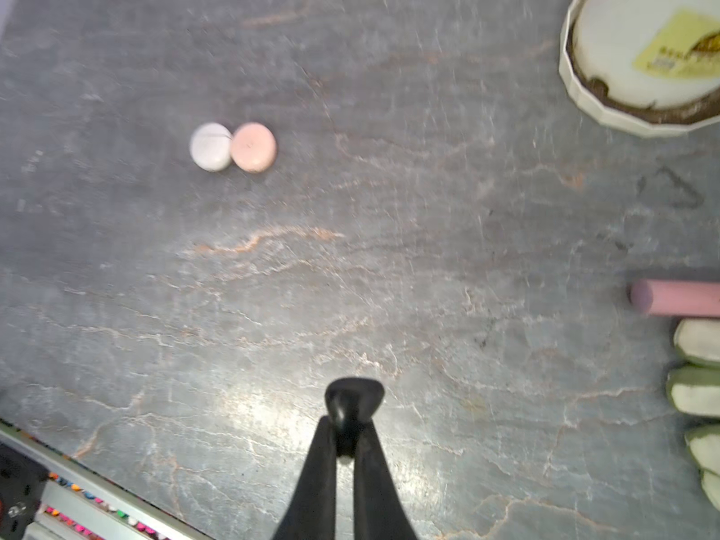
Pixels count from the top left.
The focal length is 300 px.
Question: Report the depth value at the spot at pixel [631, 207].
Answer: 28.2 cm.

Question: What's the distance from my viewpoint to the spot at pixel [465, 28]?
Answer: 32.2 cm.

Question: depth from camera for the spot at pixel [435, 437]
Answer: 27.7 cm.

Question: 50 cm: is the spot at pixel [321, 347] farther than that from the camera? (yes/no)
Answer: No.

